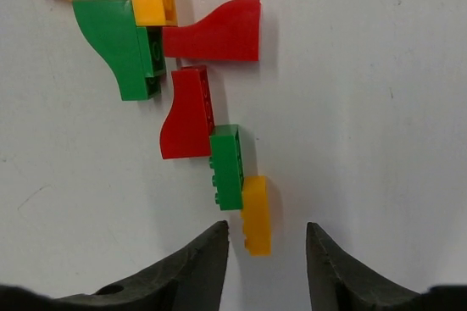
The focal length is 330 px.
Seen from the camera, the orange lego seen at column 255, row 213 lies at a depth of 0.138 meters.
Seen from the camera, the green lego seen at column 225, row 160 lies at a depth of 0.127 meters.
Judging from the image, the orange lego seen at column 255, row 213 is about 0.034 meters long.
